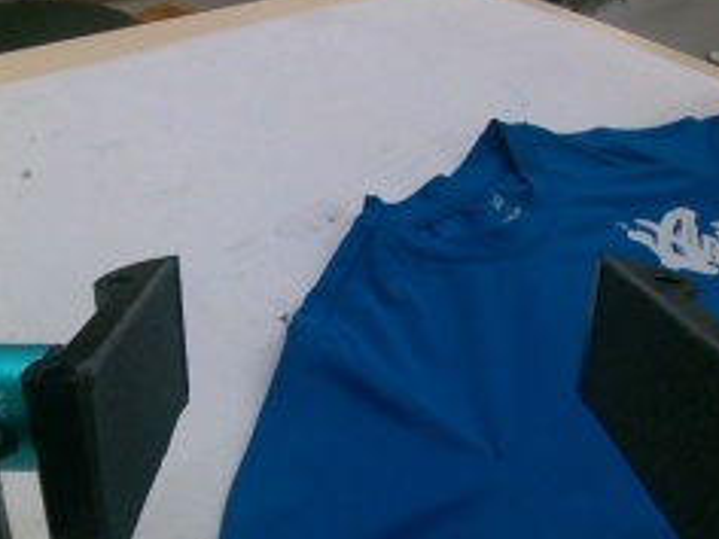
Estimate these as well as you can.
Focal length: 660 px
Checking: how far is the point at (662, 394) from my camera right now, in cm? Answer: 8.7 cm.
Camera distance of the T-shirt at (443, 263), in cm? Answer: About 30.7 cm from the camera.
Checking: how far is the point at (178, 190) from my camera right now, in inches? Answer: Roughly 12.8 in from the viewpoint.
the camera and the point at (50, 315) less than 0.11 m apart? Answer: No
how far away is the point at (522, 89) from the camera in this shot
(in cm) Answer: About 49.1 cm.
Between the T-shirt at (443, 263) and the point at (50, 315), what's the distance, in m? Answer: My estimate is 0.169 m.
